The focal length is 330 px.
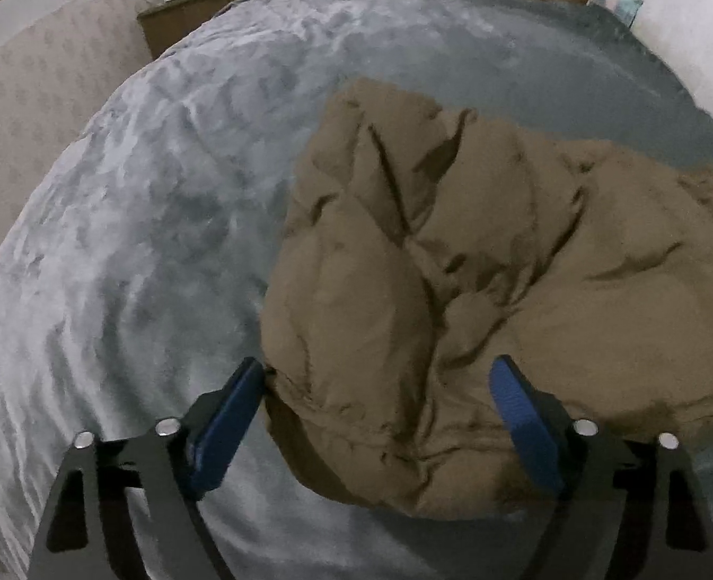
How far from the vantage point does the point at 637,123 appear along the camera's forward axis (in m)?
0.383

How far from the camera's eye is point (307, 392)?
13.1 cm

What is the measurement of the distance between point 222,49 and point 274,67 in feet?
0.857

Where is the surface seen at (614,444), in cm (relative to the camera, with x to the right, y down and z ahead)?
(6.5, 4.1, 5.6)

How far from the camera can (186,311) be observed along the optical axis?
9.42 inches

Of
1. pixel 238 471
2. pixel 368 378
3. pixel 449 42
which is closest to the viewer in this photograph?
pixel 368 378

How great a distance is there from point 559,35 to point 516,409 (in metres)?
1.206

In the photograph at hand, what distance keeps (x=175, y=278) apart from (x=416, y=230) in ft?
0.684

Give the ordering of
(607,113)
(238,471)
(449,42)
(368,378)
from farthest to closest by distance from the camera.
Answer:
(449,42) → (607,113) → (238,471) → (368,378)

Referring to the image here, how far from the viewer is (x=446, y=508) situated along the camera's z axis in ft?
0.363

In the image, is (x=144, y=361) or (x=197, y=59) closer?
(x=144, y=361)

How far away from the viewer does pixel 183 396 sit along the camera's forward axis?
203 millimetres

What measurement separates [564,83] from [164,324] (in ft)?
2.457

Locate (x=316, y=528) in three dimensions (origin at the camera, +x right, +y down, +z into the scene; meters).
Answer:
(-0.027, 0.145, 0.158)

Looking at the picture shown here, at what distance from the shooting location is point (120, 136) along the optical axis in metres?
0.389

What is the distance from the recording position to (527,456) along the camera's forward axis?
75mm

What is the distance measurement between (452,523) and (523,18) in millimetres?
1378

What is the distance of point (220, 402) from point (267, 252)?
190 millimetres

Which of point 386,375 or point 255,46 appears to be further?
point 255,46

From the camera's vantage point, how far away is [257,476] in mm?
177

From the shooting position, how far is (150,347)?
0.220 meters

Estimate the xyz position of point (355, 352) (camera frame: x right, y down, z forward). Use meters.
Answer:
(-0.001, 0.026, 0.134)
